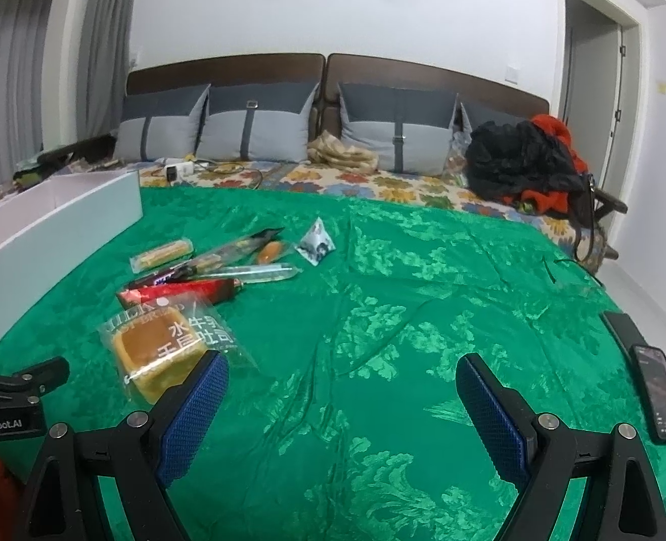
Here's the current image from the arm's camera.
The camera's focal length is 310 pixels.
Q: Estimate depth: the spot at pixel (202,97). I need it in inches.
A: 53.7 in
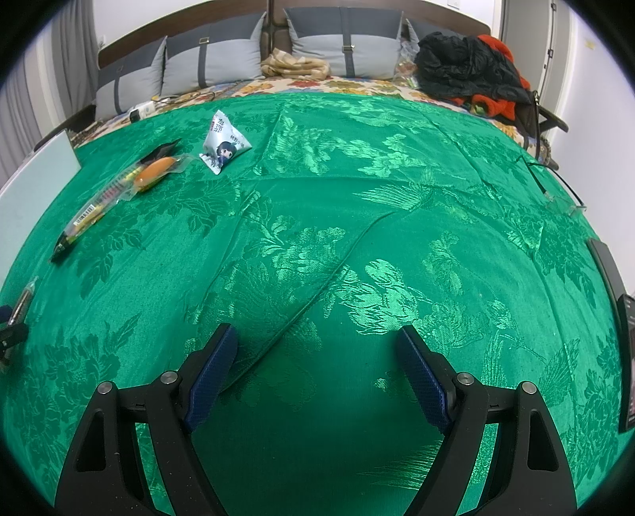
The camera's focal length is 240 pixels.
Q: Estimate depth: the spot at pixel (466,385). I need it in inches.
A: 2.5 in
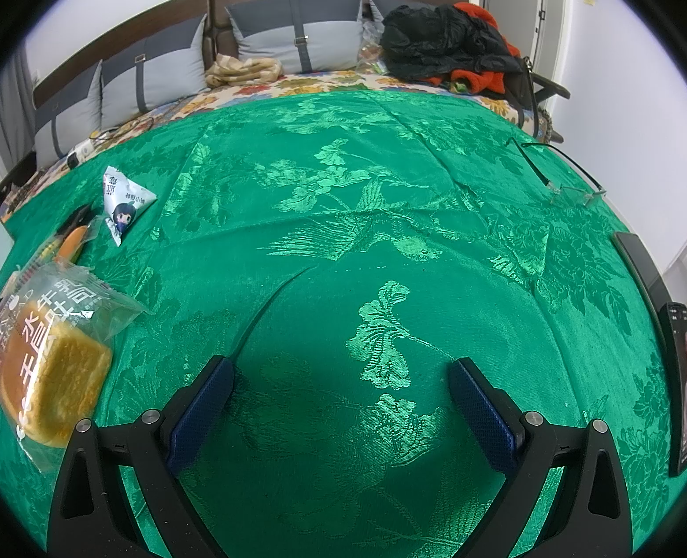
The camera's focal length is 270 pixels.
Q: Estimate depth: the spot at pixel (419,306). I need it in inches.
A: 5.2 in
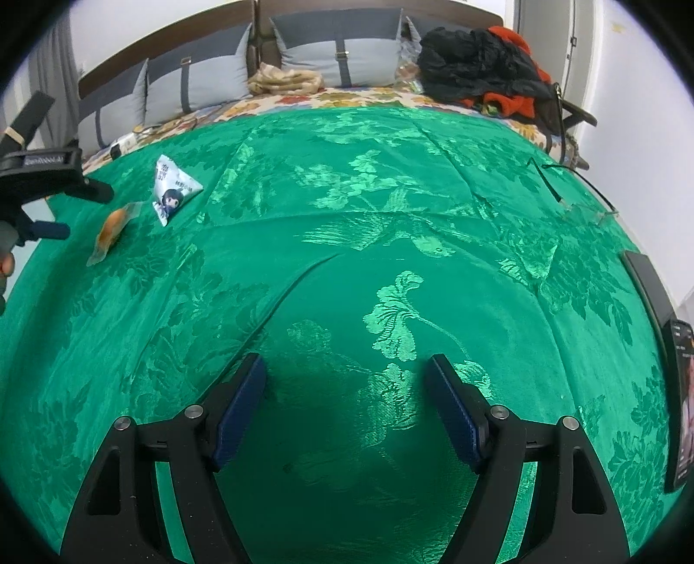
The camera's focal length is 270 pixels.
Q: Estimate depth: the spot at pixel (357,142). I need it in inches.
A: 11.3 in
